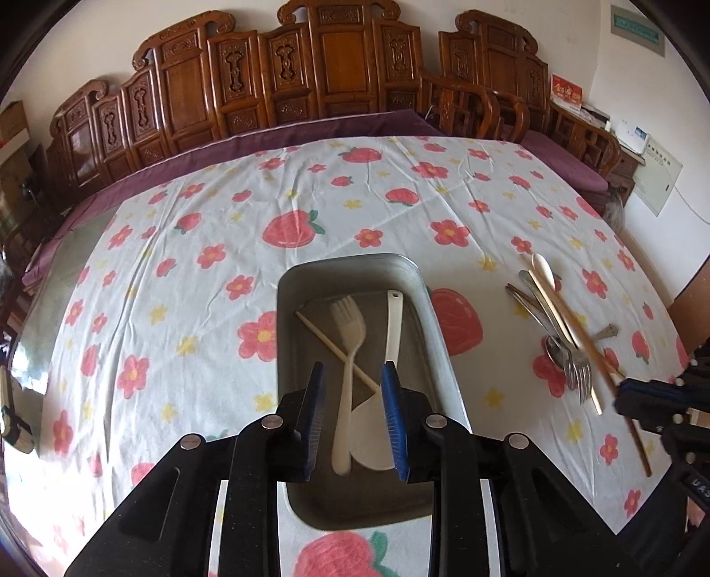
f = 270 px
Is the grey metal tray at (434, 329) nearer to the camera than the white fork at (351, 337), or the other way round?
The grey metal tray.

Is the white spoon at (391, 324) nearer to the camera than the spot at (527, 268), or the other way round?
The white spoon at (391, 324).

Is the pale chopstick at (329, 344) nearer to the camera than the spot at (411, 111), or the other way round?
The pale chopstick at (329, 344).

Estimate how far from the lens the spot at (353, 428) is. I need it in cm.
18.2 centimetres.

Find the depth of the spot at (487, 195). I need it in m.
0.397 metres.

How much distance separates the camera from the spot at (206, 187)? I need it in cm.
44.0 centimetres.

